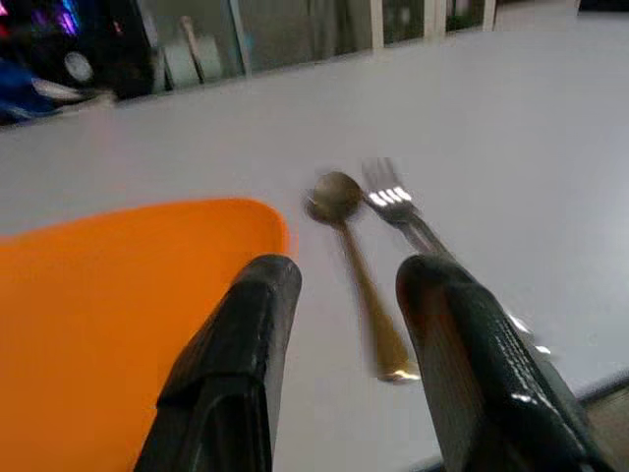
Question: Guess how far the spoon located at (358, 260) is from the lens. Report lengths in centimetres. Digits only.
Answer: 22.7

Question: Is the distance from the camera to pixel (33, 107) greater than the distance to pixel (343, 424)?
Answer: yes

Question: Give me the range from the camera to pixel (462, 298). Report lengths in centimetres. Digits only.
Answer: 7.2

